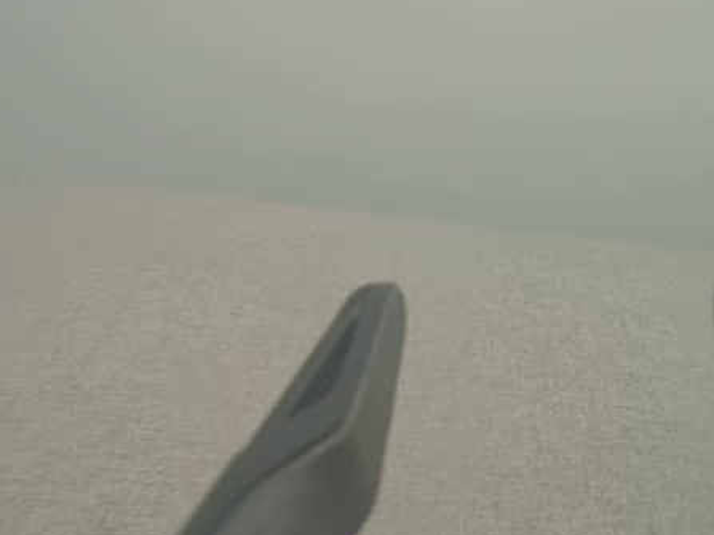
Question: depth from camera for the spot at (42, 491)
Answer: 0.263 meters

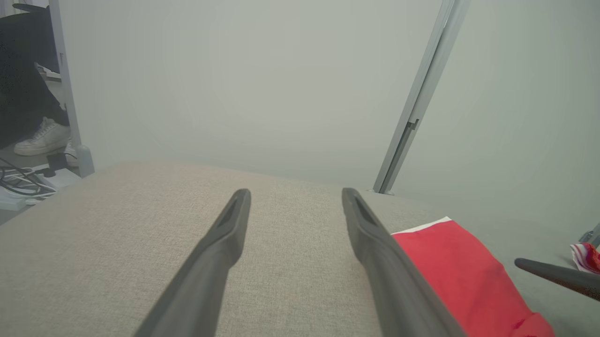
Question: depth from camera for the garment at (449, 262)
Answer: 0.243 meters

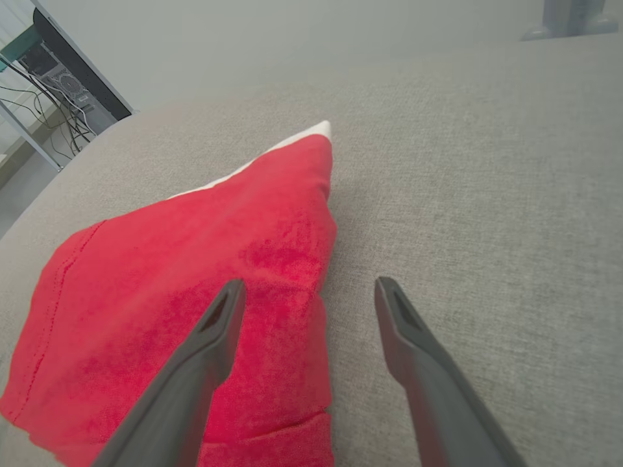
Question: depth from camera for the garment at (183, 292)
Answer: 0.125 meters

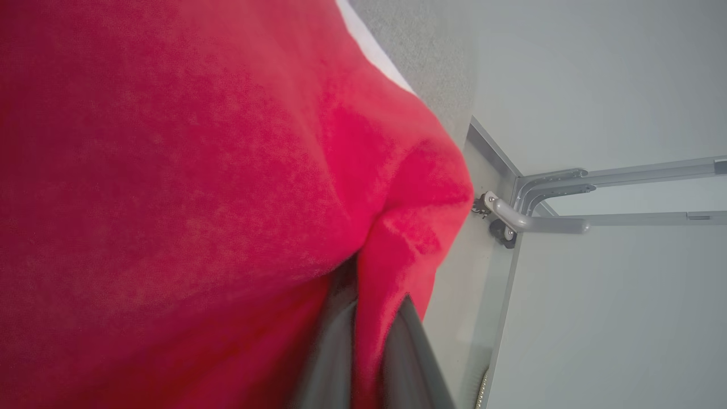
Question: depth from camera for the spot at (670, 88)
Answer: 0.391 meters

